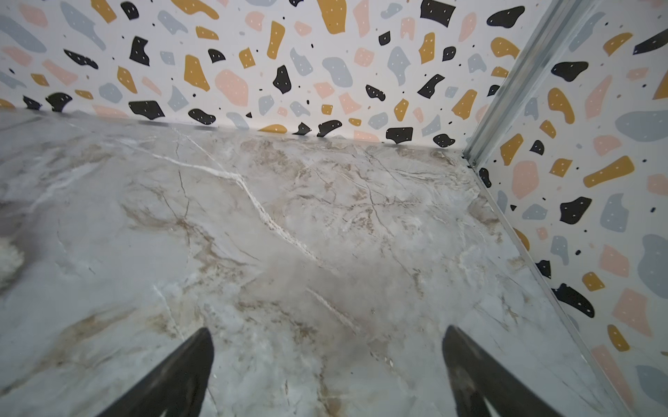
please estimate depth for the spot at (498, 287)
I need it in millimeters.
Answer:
About 289 millimeters.
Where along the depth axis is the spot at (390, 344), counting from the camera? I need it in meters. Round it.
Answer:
Around 0.23 meters.
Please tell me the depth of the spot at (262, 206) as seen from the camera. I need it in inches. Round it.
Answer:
The spot at (262, 206) sits about 13 inches away.
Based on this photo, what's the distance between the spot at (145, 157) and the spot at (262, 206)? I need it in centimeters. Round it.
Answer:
About 21 centimeters apart.
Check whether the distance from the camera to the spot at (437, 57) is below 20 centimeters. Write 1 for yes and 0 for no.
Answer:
0
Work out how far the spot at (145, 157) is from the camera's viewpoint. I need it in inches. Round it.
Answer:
14 inches.
